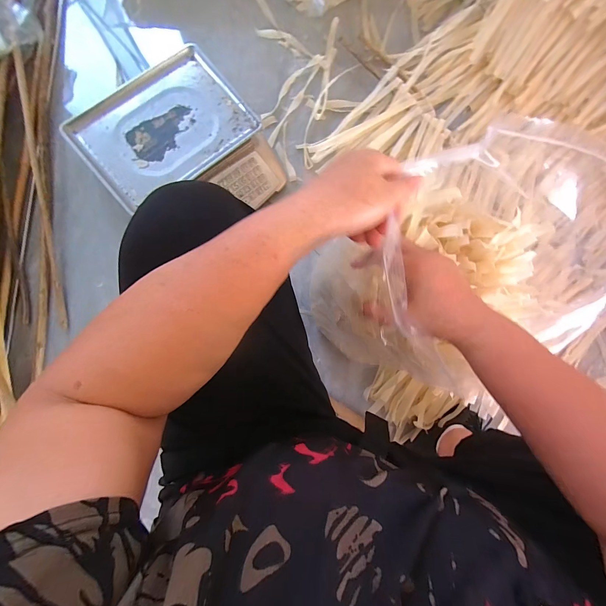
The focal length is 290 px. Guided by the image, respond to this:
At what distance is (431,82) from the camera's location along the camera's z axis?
0.795m

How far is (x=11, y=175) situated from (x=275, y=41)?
0.709 metres

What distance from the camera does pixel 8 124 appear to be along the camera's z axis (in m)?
0.620

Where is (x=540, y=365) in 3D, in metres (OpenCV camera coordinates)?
(0.199, 0.052, 0.244)

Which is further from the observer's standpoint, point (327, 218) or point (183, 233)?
point (183, 233)

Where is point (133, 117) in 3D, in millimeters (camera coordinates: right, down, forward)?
(-358, -391, 614)

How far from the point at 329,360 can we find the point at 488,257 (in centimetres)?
40.5

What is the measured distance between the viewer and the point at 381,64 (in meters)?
0.786

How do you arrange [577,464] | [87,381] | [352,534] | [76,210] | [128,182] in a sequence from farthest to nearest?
[76,210], [128,182], [577,464], [87,381], [352,534]

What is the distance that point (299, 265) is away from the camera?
693 mm

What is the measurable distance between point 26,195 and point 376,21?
1005 millimetres

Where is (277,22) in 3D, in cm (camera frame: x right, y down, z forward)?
(-6.7, -73.9, 76.5)

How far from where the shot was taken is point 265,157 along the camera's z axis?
685 mm

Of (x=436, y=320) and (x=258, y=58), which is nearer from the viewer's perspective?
(x=436, y=320)

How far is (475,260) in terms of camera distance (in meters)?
0.436

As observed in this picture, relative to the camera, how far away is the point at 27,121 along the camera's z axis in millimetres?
638

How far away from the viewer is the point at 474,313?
26.7cm

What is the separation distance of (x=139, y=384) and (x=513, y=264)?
498 mm

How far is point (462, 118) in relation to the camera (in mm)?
812

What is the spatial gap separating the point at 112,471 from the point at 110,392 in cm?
4.7

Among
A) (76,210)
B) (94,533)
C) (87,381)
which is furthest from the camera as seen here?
(76,210)

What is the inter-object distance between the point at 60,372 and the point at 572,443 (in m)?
0.373

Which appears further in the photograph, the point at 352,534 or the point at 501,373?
the point at 501,373
